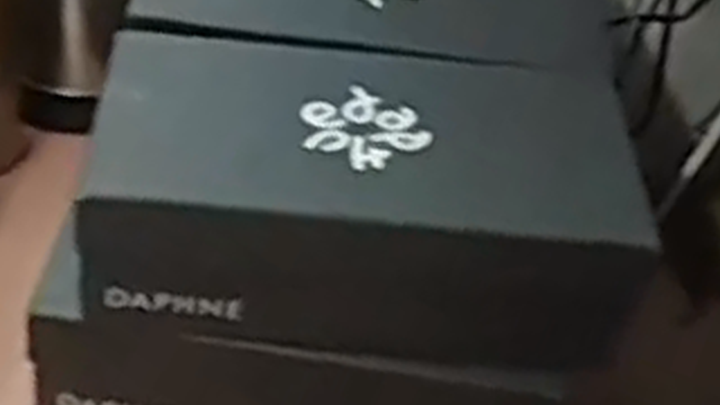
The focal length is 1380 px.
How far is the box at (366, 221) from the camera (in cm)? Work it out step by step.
Opposite edges: (81, 183), (658, 240)
Physical size ~ 32.7 cm
Apparent size = sqrt((658 - 81)**2 + (240 - 183)**2) = 580 px
Distance = focal length * physical size / apparent size = 1380 * 32.7 / 580 = 77.8 cm
